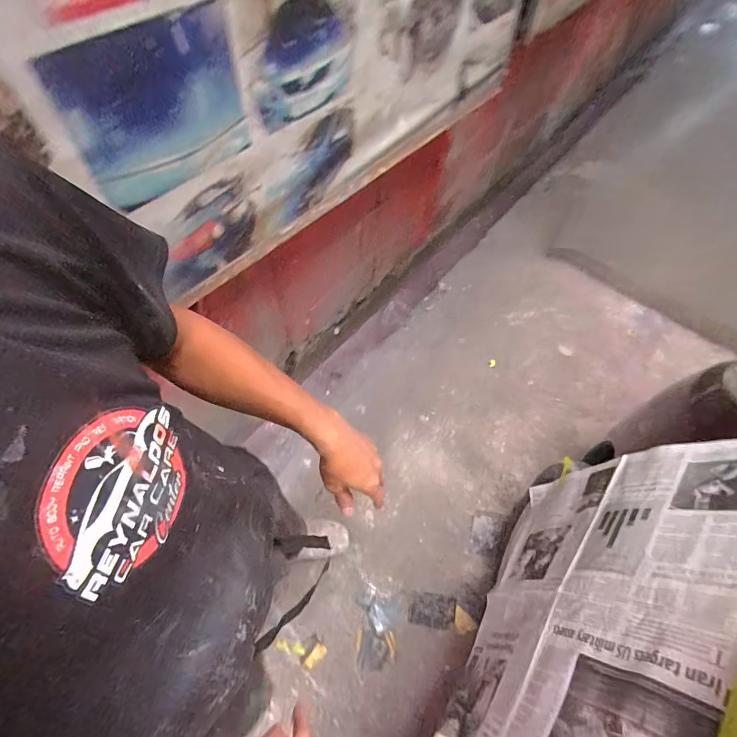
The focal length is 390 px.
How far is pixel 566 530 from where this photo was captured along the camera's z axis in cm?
77.4

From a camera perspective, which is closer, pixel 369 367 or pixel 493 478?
pixel 493 478

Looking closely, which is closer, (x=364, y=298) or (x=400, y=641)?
(x=400, y=641)

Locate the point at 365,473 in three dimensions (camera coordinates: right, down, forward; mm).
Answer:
(-4, 133, 492)

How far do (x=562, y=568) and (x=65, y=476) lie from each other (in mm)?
745

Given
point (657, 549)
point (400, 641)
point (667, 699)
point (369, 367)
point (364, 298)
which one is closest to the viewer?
point (667, 699)

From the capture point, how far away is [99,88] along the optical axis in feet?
1.506

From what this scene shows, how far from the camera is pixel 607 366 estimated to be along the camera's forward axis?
1.678 metres

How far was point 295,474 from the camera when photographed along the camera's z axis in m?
1.382

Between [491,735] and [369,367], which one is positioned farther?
[369,367]

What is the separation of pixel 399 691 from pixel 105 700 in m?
1.186

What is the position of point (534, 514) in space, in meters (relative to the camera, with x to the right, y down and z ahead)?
(0.400, 0.352, 0.941)

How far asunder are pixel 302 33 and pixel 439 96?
52.2 cm

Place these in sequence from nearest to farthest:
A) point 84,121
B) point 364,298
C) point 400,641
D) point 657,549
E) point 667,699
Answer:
point 667,699
point 84,121
point 657,549
point 400,641
point 364,298

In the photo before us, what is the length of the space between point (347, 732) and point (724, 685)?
1052mm

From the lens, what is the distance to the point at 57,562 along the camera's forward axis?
15.4 centimetres

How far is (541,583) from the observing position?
69.1 cm

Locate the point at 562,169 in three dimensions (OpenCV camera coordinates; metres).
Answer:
(1.129, -1.161, 2.271)

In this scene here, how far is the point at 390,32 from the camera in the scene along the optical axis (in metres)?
0.795

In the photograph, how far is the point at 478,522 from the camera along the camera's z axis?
4.241ft

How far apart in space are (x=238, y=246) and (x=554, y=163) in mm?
2337

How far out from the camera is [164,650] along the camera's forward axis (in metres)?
0.223

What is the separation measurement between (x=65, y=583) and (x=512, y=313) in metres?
1.827
